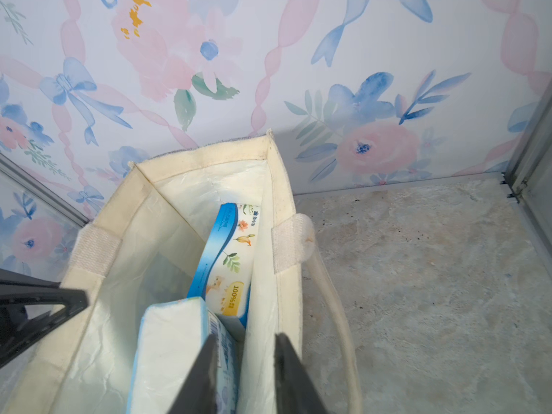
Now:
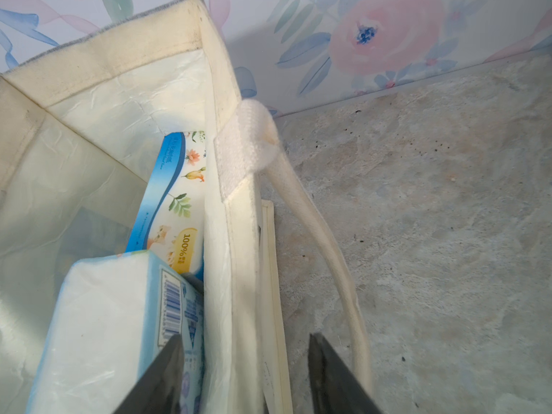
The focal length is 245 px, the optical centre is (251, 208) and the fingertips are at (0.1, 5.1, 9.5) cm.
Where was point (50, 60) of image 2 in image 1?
[167, 157]
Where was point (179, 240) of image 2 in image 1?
[230, 289]
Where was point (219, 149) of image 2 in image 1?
[275, 237]
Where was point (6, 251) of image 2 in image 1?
[116, 282]
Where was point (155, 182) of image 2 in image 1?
[213, 240]
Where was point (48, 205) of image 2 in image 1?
[142, 250]
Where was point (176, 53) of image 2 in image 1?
[247, 159]
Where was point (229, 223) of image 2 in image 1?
[279, 289]
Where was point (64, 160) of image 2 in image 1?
[155, 218]
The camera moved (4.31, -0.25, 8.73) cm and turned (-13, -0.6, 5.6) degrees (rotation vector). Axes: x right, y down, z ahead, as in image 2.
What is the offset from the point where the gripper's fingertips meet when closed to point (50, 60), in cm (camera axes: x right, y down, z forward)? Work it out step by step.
Same point in image 1: (167, 157)
Lens distortion: small
Corrected for the turn = (167, 157) rotated by (13, 0.6, -5.6) degrees = (156, 105)
Shift in x = 156 - 50 = 106 px
Pixels from centre = 156 - 251 = -95 px
Depth = (focal length * move right - pixels from centre * move ahead) / shift = (245 * 4.31 - (-95) * 8.73) / 106 = (1055.95 - (-829.35)) / 106 = 1885.3 / 106 = 17.8 cm
Right of the camera: about -14.6 cm
Down from the camera: about -10.0 cm
From the fingertips = (right, down, depth) - fingertips = (-14.6, -10.0, 17.8) - (0.1, 5.1, 9.5) = (-14.7, -15.1, 8.3) cm
Between the fingers? no
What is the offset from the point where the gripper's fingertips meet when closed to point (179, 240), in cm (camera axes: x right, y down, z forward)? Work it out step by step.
Same point in image 1: (230, 289)
Lens distortion: small
Corrected for the turn = (230, 289) rotated by (13, 0.6, -5.6) degrees = (238, 232)
Shift in x = 238 - 179 = 59 px
Pixels from centre = 238 - 251 = -13 px
Depth = (focal length * move right - pixels from centre * move ahead) / shift = (245 * 4.31 - (-13) * 8.73) / 59 = (1055.95 - (-113.49)) / 59 = 1169.44 / 59 = 19.8 cm
Right of the camera: about -5.8 cm
Down from the camera: about 2.4 cm
From the fingertips = (right, down, depth) - fingertips = (-5.8, 2.4, 19.8) - (0.1, 5.1, 9.5) = (-5.9, -2.7, 10.3) cm
Between the fingers? no
